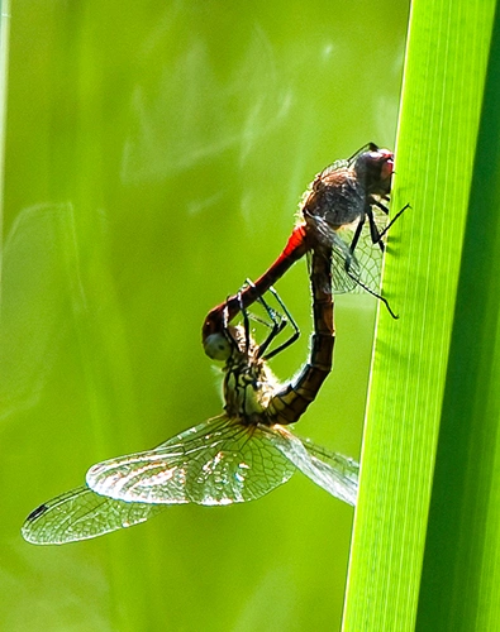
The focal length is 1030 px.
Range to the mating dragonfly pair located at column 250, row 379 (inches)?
5.1 inches
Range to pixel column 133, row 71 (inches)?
6.4 inches
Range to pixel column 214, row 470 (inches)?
4.9 inches
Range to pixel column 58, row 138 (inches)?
6.1 inches
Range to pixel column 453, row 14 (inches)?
3.1 inches
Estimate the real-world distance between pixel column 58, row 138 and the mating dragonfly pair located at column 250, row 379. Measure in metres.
0.052 metres
